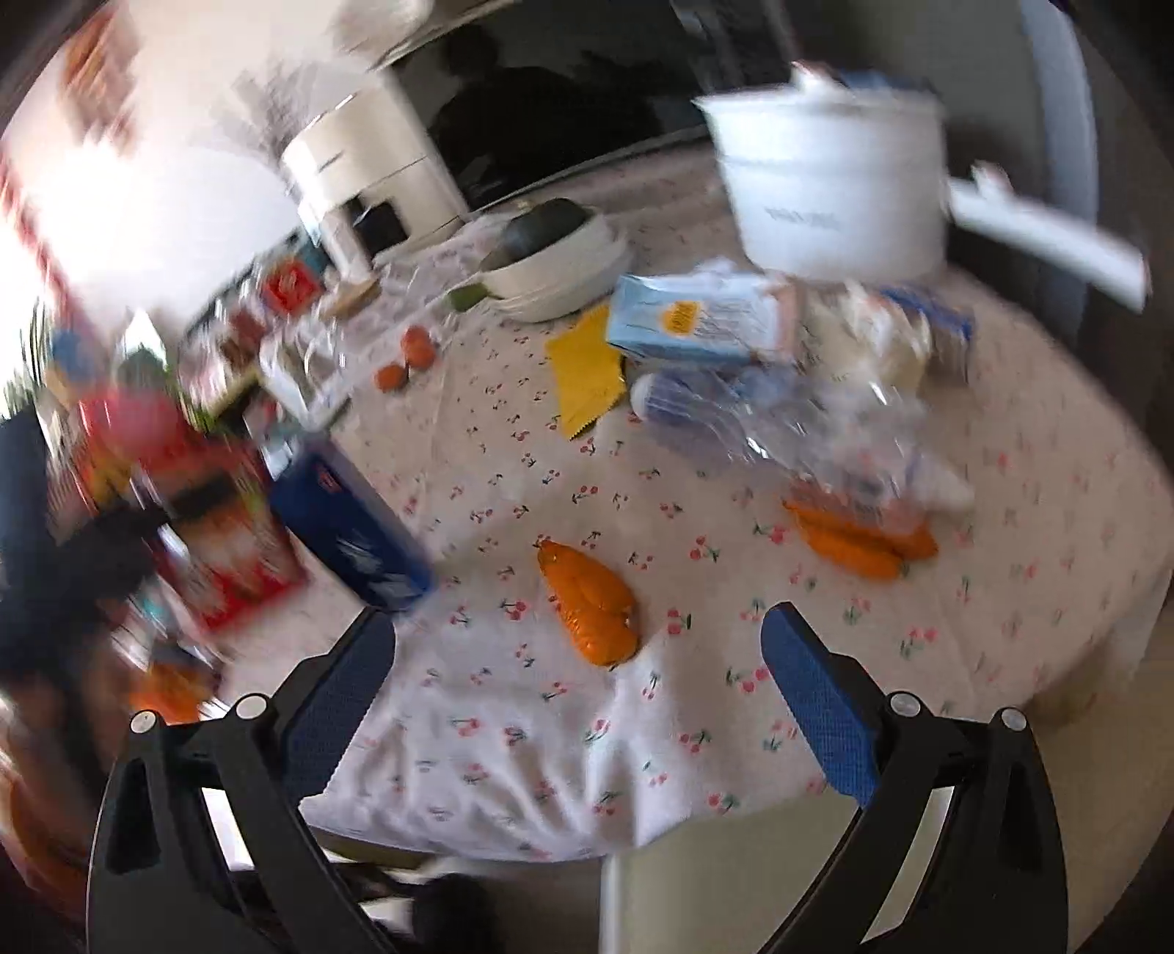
- Please say whether the orange peel at (591, 606) appears left or right of the red cup at (221, 551) in the photo.
(1) left
(2) right
- (2) right
- is a 20 millimeters opening between the fingers too small for the orange peel at (591, 606)?
(1) Yes
(2) No
- (1) Yes
- Keeping the light blue carton at (698, 323) where it is, which way must the red cup at (221, 551) be moved to reach it, right or left?
(1) right
(2) left
- (1) right
- with the light blue carton at (698, 323) as reference, is the red cup at (221, 551) up or down in the image
(1) up
(2) down
- (2) down
